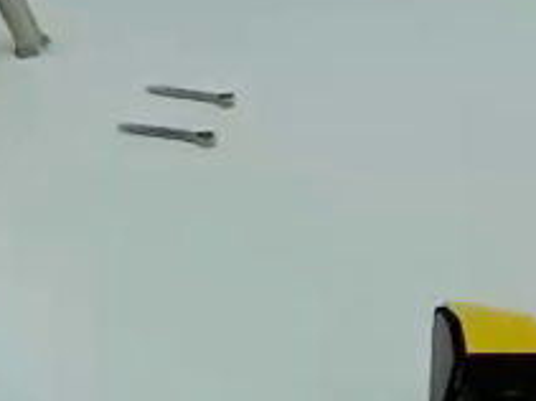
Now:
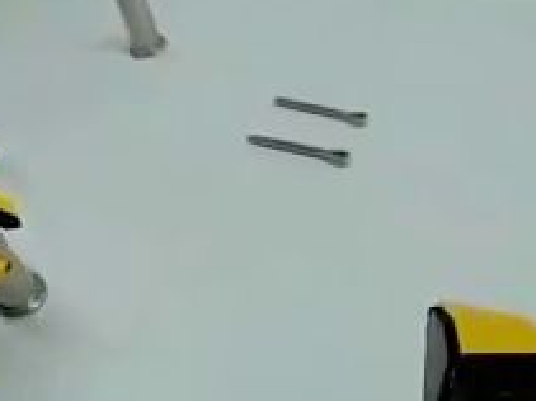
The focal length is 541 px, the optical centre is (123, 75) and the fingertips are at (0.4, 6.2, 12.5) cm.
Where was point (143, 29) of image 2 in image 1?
[25, 29]
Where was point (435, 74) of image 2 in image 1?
[311, 53]
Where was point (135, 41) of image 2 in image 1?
[19, 42]
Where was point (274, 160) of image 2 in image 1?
[144, 147]
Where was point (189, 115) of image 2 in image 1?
[68, 111]
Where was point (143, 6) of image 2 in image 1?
[23, 7]
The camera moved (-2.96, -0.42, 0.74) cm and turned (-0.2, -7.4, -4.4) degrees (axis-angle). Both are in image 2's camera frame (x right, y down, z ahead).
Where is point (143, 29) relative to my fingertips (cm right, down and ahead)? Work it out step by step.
Same point in image 1: (25, 29)
Lens distortion: small
Without the rotation = (25, 29) rotated by (0.2, 7.4, 4.4) degrees = (100, 23)
Shift in x = 100 - 143 = -43 px
Pixels from centre = 100 - 123 = -23 px
Depth = (focal length * move right - pixels from centre * move ahead) / shift = (541 * (-2.96) - (-23) * 0.74) / (-43) = (-1601.36 - (-17.02)) / (-43) = -1584.34 / (-43) = 36.8 cm
Right of the camera = (x - centre x) * depth / focal length = (143 - 123) * 36.8 / 541 = 1.4 cm
Down from the camera = (y - centre y) * depth / focal length = (29 - 75) * 36.8 / 541 = -3.1 cm
From the fingertips = (right, down, depth) - fingertips = (1.4, -3.1, 36.8) - (0.4, 6.2, 12.5) = (1.0, -9.3, 24.3) cm
Would the fingertips close on that exact spot? no
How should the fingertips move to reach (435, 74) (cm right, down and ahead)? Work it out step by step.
Same point in image 1: (311, 53)
Lens distortion: too large to triangulate
Estimated depth: about 25.5 cm
Right of the camera: about 16.7 cm
Down from the camera: about 0.0 cm
From the fingertips = (right, down, depth) - fingertips = (16.7, 0.0, 25.5) - (0.4, 6.2, 12.5) = (16.3, -6.2, 13.0) cm
Would the fingertips close on that exact spot? no
